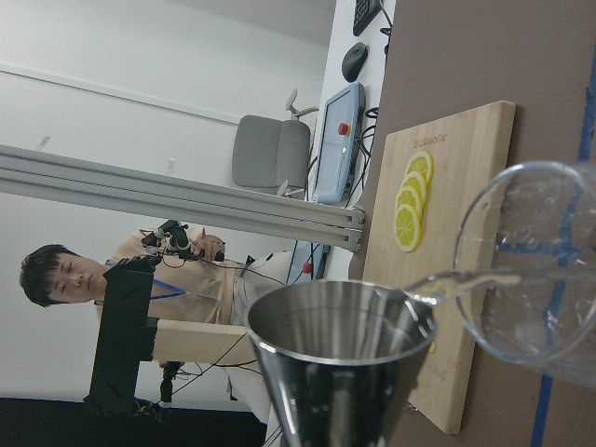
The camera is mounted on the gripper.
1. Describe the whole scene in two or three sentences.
The view appears turned on its side, showing a workspace with a shiny metal cup and a clear container in the foreground and a wooden board with yellow citrus slices on a brown surface marked with blue tape. Behind them are a metal post, a grey chair, a computer mouse and a light blue device with a red button. A dark-haired person with a lanyard is in the background against a white wall.
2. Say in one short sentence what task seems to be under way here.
A drink seems to be being prepared, with liquid pouring between a metal cup and a clear glass.
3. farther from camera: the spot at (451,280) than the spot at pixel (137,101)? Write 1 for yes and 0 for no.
0
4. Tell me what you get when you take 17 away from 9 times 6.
37
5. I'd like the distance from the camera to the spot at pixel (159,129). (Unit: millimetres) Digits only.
2472
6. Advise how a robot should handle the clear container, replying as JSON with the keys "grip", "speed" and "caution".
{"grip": "gentle but secure, around the sides", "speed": "slow and steady", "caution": "it may be breakable, so avoid squeezing hard or knocking it against the metal cup"}
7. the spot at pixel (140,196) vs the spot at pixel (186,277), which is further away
spot at pixel (186,277)
